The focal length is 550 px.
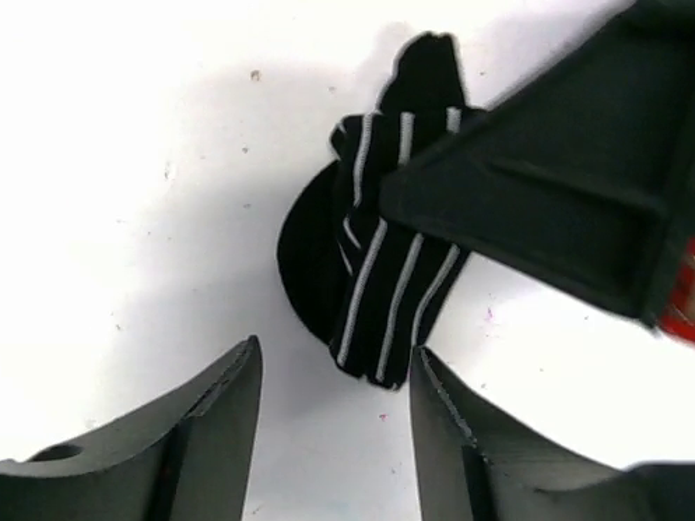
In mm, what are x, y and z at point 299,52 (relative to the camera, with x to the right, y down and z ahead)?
(-15, -66, 177)

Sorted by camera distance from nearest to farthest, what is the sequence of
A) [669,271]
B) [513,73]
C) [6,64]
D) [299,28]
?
[669,271], [6,64], [299,28], [513,73]

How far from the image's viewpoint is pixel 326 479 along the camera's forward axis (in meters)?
0.196

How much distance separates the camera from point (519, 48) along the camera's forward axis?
207mm

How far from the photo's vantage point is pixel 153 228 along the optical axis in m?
0.166

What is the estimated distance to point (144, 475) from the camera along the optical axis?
0.225ft

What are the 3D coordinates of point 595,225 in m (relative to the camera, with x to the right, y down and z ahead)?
(0.057, -0.008, 0.124)

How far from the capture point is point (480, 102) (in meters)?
0.204

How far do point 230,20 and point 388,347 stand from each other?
0.113 metres

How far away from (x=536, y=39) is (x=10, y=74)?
0.176 meters

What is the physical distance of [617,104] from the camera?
0.120 metres

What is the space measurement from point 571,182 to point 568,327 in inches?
4.88

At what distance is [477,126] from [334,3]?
0.072 meters

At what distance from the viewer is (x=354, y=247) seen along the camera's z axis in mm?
178

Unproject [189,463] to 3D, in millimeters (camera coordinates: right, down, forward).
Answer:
(-25, 32, 86)

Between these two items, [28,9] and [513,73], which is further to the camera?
[513,73]

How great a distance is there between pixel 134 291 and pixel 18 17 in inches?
3.11

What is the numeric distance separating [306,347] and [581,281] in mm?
97

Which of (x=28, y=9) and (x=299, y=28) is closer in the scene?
(x=28, y=9)

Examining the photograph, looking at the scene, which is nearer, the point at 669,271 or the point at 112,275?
the point at 669,271

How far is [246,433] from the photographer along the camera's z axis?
12.7 cm

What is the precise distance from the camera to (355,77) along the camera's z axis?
18.5cm

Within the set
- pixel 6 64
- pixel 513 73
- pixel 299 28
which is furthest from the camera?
pixel 513 73
